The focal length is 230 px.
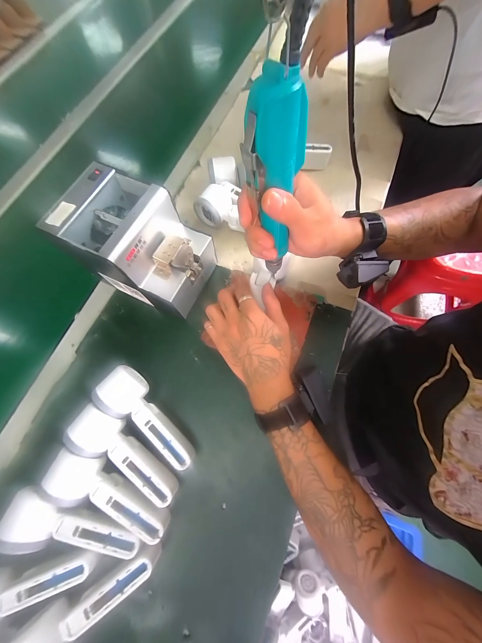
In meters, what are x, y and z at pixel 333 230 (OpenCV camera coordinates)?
(0.101, -0.099, 0.248)

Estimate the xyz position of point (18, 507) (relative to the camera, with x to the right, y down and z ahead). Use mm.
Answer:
(-263, 220, 268)

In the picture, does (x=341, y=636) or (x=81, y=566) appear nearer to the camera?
(x=81, y=566)

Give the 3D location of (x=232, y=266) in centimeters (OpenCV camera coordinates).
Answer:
(-1.6, -10.3, 42.1)

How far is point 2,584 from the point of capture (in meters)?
0.27

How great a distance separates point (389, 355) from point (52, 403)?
0.57m

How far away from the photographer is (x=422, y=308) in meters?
1.09

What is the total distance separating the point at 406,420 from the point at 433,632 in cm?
23.1

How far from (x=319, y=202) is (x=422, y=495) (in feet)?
1.34

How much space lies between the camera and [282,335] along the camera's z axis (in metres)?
0.29

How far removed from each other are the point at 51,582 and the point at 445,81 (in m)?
0.92

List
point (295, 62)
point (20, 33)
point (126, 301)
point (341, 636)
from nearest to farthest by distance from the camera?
point (295, 62) → point (126, 301) → point (341, 636) → point (20, 33)

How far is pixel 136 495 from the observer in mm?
290

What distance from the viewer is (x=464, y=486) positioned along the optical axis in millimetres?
202

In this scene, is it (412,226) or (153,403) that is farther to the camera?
(153,403)

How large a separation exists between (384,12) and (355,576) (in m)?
0.77

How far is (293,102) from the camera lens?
0.483 ft

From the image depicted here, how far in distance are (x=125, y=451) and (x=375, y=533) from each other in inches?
11.71

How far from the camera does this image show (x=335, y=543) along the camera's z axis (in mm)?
227

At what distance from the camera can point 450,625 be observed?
17.5 centimetres

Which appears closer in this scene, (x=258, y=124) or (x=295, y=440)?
(x=258, y=124)

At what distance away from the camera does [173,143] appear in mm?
1230

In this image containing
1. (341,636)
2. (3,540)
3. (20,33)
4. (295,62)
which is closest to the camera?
(295,62)
